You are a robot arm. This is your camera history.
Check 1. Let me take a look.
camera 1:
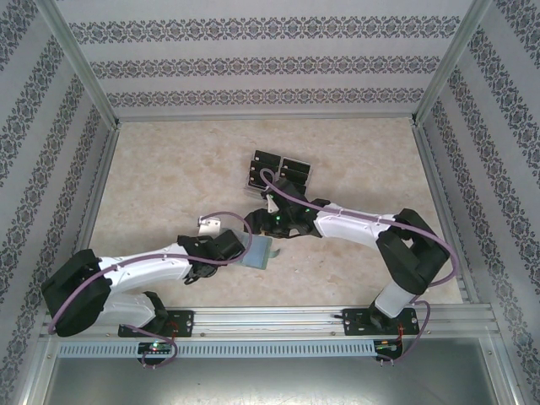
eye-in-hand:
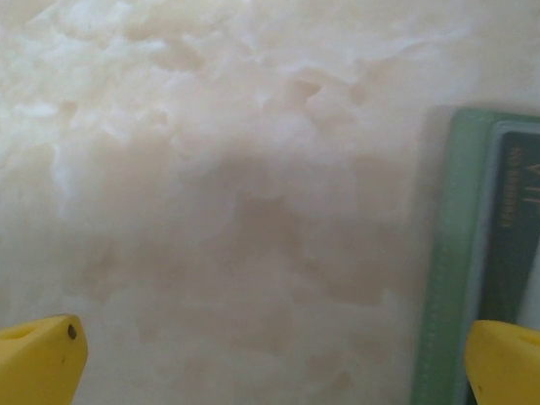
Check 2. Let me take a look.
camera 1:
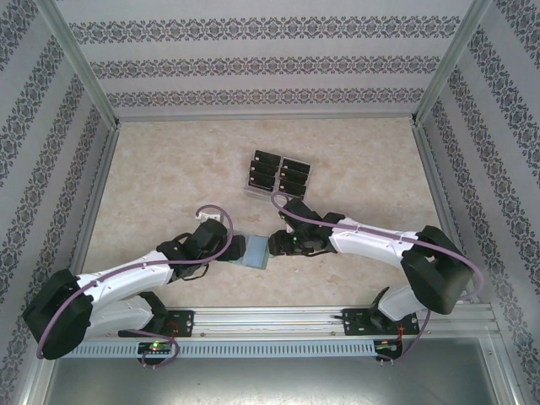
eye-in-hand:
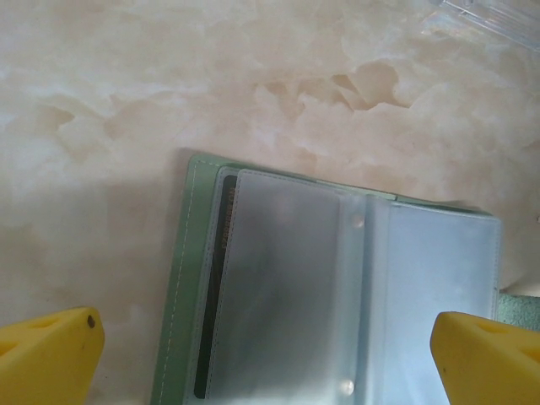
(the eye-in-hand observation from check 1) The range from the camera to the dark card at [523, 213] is 113 millimeters.
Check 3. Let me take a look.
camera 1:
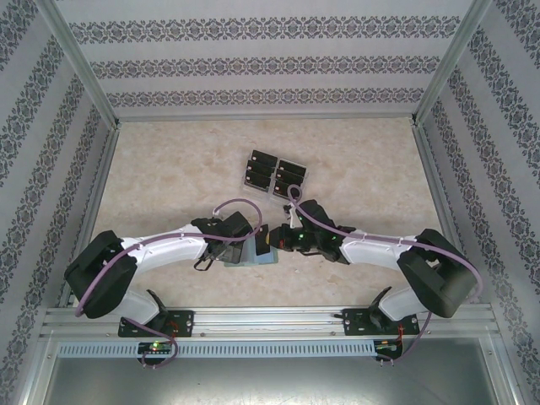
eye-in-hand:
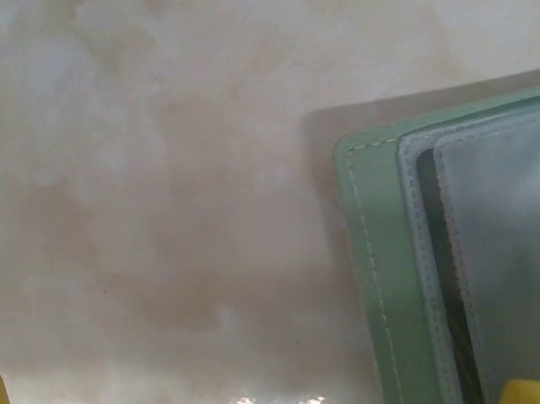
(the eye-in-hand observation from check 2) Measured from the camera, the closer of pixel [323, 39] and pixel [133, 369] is pixel [133, 369].
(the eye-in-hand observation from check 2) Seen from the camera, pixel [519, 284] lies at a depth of 178 millimeters.
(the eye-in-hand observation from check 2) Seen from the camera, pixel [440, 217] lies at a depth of 165 millimeters.
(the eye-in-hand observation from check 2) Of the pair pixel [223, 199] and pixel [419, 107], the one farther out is pixel [419, 107].
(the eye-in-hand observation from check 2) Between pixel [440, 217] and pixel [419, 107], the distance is 62 millimeters.
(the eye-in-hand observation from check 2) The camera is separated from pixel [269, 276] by 135 millimeters.
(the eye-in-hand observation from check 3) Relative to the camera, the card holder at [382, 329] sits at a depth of 101 millimeters.
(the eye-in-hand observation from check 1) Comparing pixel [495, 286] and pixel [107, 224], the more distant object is pixel [107, 224].
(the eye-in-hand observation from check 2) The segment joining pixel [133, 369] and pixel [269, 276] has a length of 62 millimeters.
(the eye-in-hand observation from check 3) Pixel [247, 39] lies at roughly 109 millimeters from the camera.
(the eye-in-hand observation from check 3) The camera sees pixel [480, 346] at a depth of 98 millimeters.
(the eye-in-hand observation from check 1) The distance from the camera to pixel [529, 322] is 108 millimeters.
